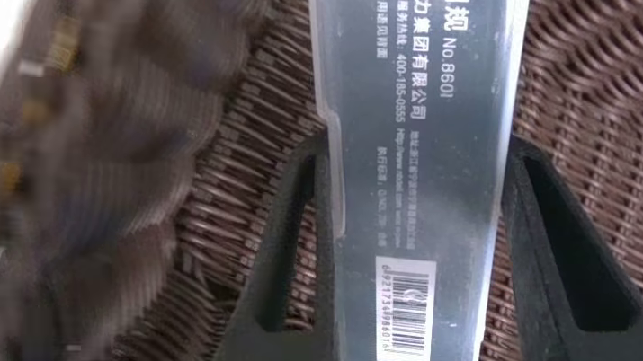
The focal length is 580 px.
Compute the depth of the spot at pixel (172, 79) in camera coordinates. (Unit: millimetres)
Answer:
142 millimetres
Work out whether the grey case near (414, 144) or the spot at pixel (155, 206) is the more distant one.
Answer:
the spot at pixel (155, 206)
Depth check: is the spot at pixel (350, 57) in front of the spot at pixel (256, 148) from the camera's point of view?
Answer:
yes
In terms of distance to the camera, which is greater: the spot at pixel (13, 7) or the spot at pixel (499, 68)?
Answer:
the spot at pixel (13, 7)
